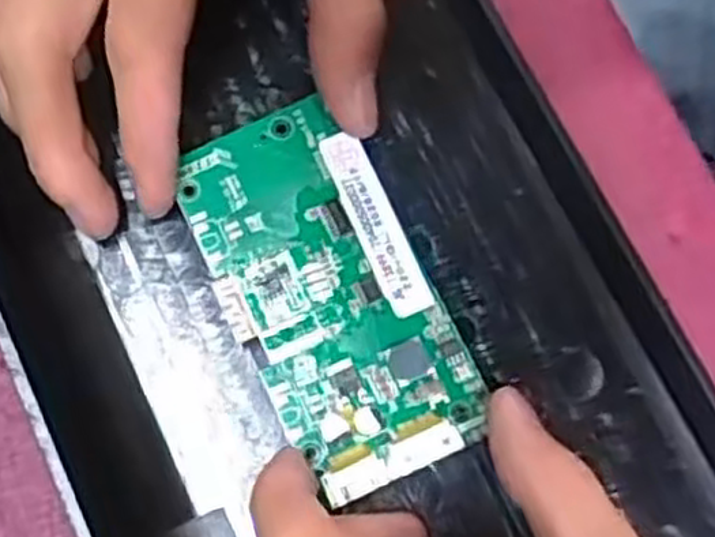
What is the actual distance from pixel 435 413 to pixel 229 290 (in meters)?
0.058

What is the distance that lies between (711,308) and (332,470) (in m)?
0.105

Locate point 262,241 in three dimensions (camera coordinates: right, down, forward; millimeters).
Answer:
(-24, -7, 239)

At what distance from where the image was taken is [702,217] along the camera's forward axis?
0.833 feet

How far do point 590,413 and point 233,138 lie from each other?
11.2cm

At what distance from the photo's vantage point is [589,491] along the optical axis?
20.4 cm

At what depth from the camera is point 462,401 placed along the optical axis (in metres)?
0.232

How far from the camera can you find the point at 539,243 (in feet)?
0.820

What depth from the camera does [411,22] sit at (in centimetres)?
25.2

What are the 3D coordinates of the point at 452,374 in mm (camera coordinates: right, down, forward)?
(23, 25, 233)

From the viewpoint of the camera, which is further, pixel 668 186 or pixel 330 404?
pixel 668 186

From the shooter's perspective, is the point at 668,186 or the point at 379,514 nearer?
the point at 379,514

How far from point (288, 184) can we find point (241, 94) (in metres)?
0.032

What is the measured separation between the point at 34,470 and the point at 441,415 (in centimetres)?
10.2

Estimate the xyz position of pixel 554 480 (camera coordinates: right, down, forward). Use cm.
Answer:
(4.1, 4.5, 20.8)

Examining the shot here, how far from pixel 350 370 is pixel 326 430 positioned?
0.018m

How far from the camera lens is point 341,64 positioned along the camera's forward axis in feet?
0.773

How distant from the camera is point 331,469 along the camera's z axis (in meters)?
0.224

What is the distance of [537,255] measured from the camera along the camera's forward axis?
9.82 inches

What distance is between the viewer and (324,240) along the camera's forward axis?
0.239 meters
